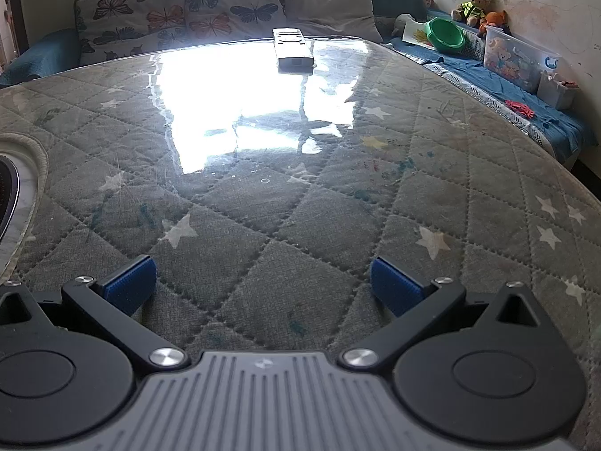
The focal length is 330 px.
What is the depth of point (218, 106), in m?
0.314
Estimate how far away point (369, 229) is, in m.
0.183
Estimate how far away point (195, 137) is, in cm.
26.5
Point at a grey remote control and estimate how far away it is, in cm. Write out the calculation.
Location: (293, 50)
Edge pixels: (274, 50), (311, 50)
Apparent span = 311 - 274 = 37 px
True span ≈ 5.0 cm
Distance = focal length * true span / apparent span = 330 * 5.0 / 37 = 44.6 cm
